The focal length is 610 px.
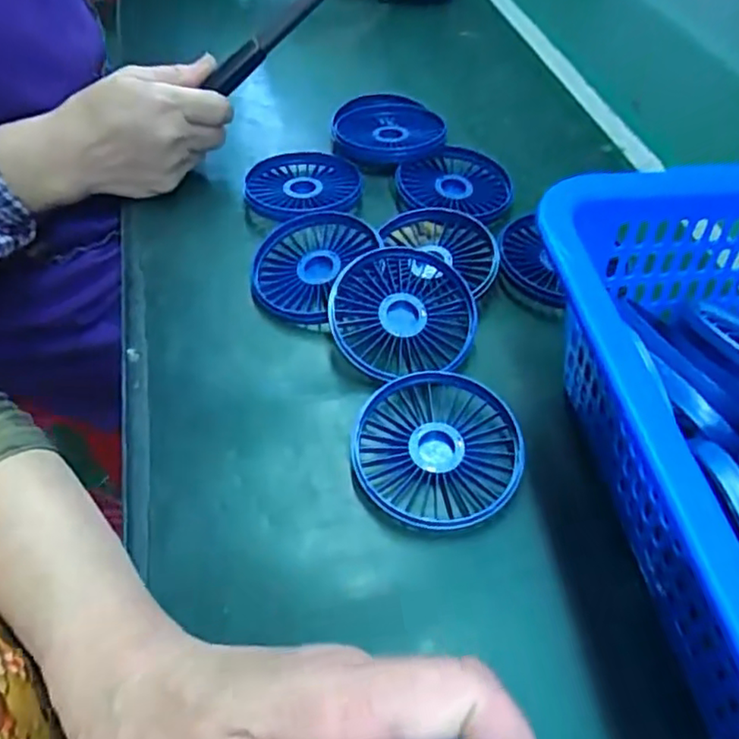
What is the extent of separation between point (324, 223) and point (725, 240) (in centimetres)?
24.8

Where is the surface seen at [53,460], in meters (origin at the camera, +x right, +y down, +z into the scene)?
(-0.142, 0.041, 0.273)

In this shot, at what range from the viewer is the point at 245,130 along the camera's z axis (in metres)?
0.54

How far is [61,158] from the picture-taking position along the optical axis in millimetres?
418

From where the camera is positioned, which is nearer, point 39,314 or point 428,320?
point 428,320

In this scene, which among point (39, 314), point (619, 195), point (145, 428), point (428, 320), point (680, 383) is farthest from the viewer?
point (39, 314)

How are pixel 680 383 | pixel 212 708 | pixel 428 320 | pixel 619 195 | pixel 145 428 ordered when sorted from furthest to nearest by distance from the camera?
pixel 428 320
pixel 145 428
pixel 619 195
pixel 680 383
pixel 212 708

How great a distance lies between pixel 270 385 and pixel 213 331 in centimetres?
5.6

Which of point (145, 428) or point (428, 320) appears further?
point (428, 320)

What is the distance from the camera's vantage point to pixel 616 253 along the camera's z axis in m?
0.33

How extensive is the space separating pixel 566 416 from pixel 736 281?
0.403ft

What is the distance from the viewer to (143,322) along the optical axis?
387mm

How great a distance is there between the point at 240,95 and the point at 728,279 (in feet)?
1.37

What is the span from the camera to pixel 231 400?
1.144 feet

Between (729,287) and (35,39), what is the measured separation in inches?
18.82

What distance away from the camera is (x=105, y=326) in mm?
568

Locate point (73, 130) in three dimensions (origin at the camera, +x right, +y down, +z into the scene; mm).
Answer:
(-201, -163, 414)

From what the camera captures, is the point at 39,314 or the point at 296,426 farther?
the point at 39,314

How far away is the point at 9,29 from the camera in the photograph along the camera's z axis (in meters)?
0.41

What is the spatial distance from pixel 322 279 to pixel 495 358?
0.413ft

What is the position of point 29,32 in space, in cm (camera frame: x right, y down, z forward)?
(-23.2, -23.1, 41.7)

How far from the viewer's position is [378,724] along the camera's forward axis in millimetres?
156

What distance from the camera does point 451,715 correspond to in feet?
0.52
